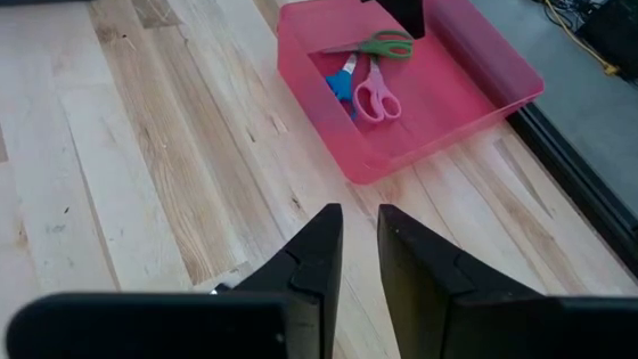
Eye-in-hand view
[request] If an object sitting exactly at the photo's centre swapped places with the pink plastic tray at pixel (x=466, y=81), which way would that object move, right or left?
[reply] right
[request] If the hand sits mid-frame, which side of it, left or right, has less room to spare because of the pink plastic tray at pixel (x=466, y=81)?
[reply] right
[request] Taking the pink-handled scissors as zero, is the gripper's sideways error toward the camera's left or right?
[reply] left
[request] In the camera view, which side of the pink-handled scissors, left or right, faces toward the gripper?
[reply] left
